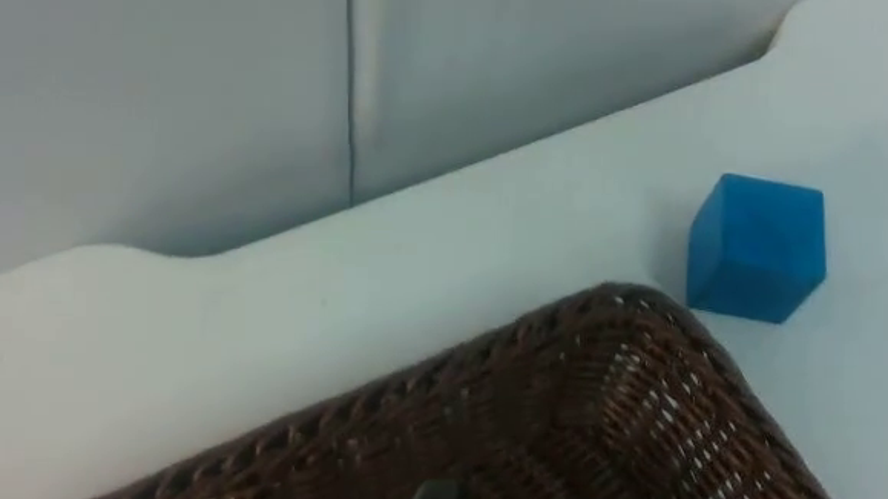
camera depth of the blue cube at 758,247: 422 mm
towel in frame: NO
